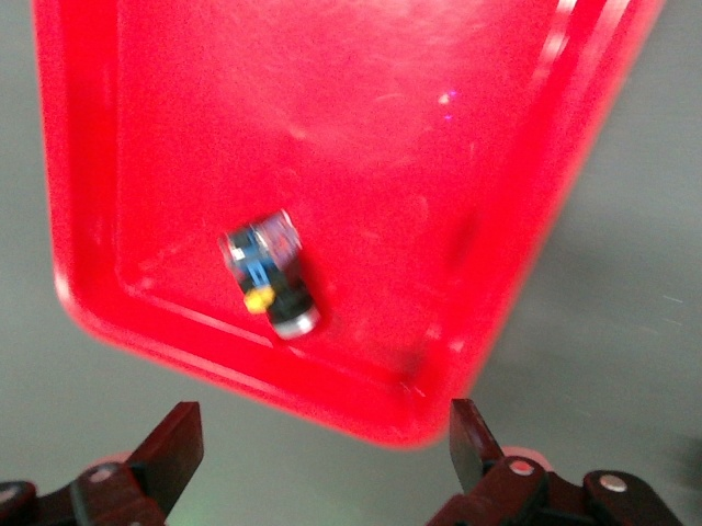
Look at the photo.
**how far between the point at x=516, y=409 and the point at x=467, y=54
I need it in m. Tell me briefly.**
Approximately 0.208 m.

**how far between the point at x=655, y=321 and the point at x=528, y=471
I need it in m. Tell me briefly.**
Approximately 0.174 m.

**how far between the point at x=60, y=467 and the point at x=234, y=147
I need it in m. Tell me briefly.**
Approximately 0.373 m.

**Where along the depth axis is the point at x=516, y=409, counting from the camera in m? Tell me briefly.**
About 0.267 m from the camera.

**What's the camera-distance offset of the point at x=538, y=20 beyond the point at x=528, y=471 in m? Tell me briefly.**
Something like 0.083 m.

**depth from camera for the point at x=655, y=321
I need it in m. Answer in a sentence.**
That's 0.227 m.

